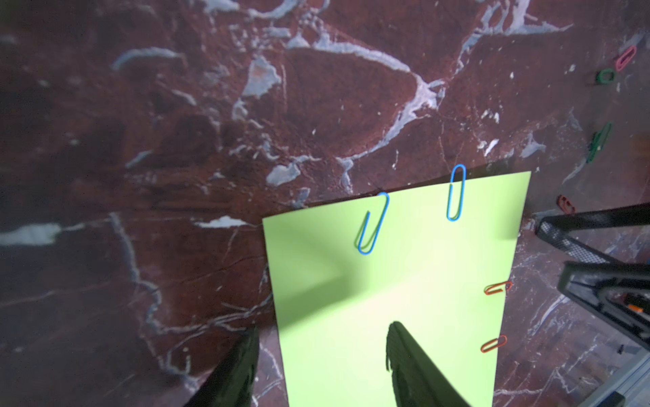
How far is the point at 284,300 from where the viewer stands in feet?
0.324

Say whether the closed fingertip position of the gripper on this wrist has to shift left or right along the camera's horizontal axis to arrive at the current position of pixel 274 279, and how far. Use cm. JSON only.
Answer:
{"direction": "left", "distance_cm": 2.1}

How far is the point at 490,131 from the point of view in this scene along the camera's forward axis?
0.412ft

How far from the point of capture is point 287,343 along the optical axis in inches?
4.10

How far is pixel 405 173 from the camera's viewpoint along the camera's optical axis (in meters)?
0.110

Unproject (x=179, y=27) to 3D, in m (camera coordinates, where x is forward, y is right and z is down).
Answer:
(0.068, -0.043, -0.049)

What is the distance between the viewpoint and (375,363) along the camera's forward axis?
0.420 feet

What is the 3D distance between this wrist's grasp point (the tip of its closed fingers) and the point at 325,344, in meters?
0.022

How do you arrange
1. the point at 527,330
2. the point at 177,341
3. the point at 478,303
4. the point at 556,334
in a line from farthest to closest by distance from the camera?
the point at 556,334 > the point at 527,330 > the point at 478,303 > the point at 177,341

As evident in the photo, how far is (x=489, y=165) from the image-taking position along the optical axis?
0.131 m

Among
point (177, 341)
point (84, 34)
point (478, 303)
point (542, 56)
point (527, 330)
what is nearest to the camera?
point (84, 34)

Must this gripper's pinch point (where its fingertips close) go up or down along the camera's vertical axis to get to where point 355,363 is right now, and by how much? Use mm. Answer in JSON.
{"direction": "down", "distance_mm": 30}

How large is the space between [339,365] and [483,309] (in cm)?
11.0

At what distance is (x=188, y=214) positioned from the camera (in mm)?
79

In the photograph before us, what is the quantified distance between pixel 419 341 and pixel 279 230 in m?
0.112

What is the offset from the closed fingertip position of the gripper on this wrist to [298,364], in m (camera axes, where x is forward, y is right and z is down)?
(0.013, -0.012, 0.022)

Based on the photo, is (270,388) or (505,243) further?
(505,243)

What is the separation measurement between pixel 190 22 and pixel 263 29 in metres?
0.022

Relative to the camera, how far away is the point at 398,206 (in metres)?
0.111

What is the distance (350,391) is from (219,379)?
8.9 centimetres

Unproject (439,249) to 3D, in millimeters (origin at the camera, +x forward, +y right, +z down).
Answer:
(128, 65, 25)

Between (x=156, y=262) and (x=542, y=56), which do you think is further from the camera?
(x=542, y=56)

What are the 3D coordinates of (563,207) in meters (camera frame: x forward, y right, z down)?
(0.170, 0.179, 0.004)

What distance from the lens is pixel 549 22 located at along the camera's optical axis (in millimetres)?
125

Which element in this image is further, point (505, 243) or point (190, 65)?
point (505, 243)

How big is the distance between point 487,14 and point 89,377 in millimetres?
213

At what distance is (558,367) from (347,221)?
0.984ft
